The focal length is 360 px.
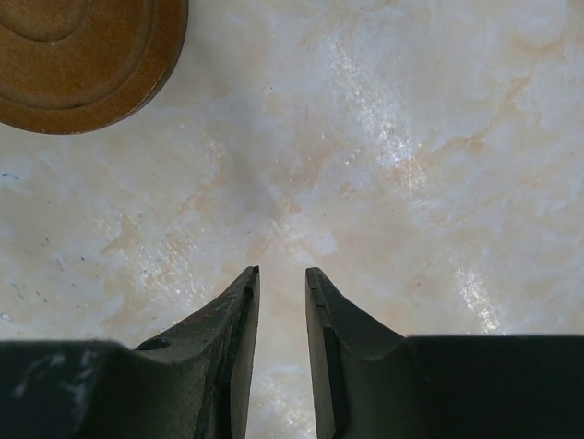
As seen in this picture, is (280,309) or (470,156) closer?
(470,156)

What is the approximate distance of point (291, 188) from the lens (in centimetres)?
17.4

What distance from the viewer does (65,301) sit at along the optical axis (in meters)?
0.193

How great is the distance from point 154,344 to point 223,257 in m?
0.117

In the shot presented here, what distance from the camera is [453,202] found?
0.181 meters

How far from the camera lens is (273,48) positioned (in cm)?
15.0

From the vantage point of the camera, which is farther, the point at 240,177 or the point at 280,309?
the point at 280,309

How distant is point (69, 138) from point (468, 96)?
0.587 ft

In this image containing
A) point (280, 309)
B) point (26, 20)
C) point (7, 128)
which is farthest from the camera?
point (280, 309)

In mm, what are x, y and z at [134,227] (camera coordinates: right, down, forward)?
(-78, 4, 178)

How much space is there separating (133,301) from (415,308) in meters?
0.157

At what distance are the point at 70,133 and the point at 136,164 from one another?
0.093 feet

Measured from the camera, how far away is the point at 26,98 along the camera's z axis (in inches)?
5.65

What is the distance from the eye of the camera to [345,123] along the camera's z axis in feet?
0.536

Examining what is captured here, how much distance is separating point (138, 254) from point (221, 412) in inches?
5.22

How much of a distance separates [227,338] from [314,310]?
32 millimetres

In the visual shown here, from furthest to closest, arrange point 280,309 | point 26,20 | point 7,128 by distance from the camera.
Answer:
1. point 280,309
2. point 7,128
3. point 26,20

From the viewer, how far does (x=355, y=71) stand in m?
0.155

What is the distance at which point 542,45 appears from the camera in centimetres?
15.4

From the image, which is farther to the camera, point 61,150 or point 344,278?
point 344,278

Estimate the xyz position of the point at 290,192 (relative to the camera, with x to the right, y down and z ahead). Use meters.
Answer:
(-0.001, -0.013, 0.175)

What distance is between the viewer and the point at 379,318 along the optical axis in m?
0.208

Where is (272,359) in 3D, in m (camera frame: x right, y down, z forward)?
(-0.012, 0.084, 0.216)
